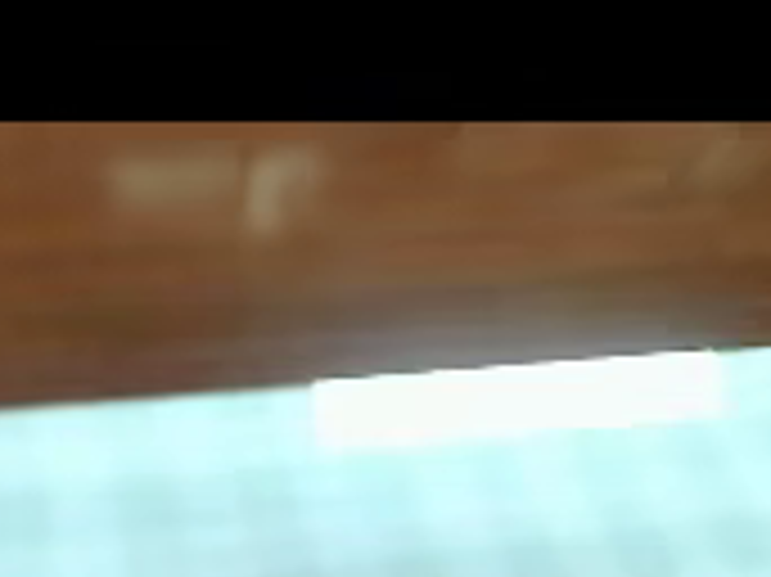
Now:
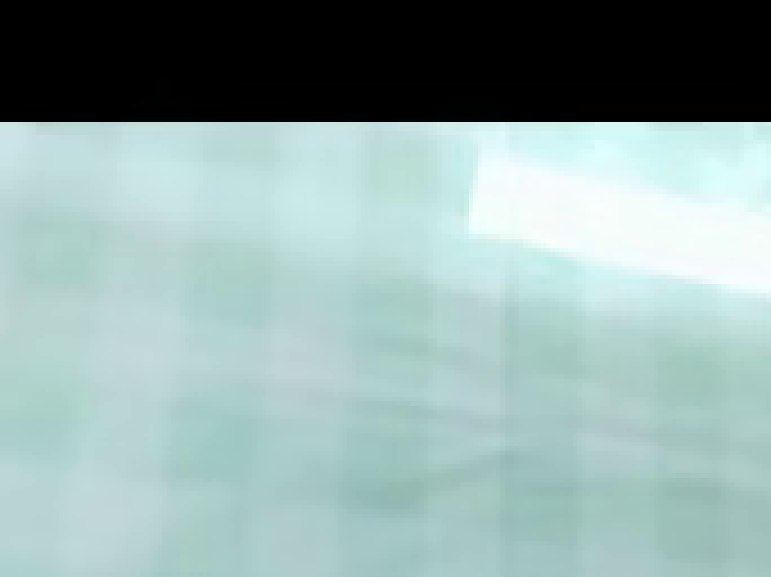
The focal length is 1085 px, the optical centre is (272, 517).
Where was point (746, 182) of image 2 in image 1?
[426, 440]
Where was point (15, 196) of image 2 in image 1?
out of view
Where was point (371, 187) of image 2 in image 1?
[133, 537]
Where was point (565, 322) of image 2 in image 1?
out of view
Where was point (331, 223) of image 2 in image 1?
[108, 575]
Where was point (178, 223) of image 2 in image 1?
out of view
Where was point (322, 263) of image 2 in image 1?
out of view
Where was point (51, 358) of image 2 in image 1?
out of view
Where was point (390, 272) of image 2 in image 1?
out of view
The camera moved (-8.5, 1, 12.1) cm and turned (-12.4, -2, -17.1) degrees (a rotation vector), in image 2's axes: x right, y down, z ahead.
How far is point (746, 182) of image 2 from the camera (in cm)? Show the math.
Match in image 1: (426, 440)
Lens distortion: small
Without the rotation = (426, 440) rotated by (12.4, 2, 17.1) degrees = (523, 256)
Parallax in x = 523 − 746 = -223 px
Pixels from centre = 523 − 272 = 251 px
Depth = (focal length × move right − pixels from centre × move ahead) / parallax = (1085 × (-8.5) − 251 × 12.1) / (-223) = (-9222.5 − 3037.1) / (-223) = -12259.6 / (-223) = 55.0 cm
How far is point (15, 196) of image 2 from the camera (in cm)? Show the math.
Match in image 1: out of view, so can't triangulate
Depth ≈ 46.3 cm
